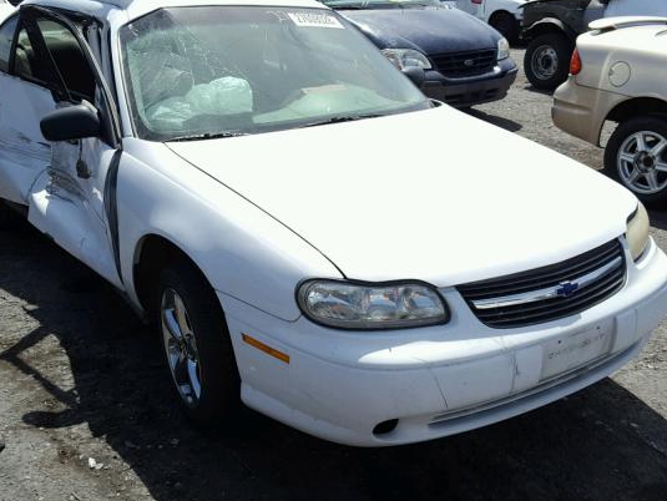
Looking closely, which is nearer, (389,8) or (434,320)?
(434,320)

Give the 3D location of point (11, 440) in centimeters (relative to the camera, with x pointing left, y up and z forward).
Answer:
(128, -76, 335)

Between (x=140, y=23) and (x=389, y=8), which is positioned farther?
(x=389, y=8)

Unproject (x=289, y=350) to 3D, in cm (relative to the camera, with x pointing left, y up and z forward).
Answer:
(14, -32, 271)

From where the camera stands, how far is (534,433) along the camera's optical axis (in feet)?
11.3

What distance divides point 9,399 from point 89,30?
1.77 meters

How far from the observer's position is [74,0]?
14.4 ft

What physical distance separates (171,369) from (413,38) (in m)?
5.70

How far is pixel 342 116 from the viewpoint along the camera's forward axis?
397 centimetres

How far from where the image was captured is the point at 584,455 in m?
3.32

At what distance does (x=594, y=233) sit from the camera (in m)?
3.09

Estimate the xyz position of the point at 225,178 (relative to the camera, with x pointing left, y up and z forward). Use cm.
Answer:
(41, 27, 321)

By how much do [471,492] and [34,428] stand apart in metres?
1.76

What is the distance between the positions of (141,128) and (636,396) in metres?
2.44

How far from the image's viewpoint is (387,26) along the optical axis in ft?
27.7

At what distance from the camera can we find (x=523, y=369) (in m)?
2.76

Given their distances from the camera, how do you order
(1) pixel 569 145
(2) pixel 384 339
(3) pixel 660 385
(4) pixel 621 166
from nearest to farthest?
(2) pixel 384 339 → (3) pixel 660 385 → (4) pixel 621 166 → (1) pixel 569 145

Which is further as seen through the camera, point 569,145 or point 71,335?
point 569,145

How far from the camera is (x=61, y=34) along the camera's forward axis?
14.4 ft

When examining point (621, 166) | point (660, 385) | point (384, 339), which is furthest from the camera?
point (621, 166)

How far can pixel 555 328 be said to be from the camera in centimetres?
283

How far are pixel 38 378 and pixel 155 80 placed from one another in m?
1.45

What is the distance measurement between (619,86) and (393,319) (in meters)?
4.38
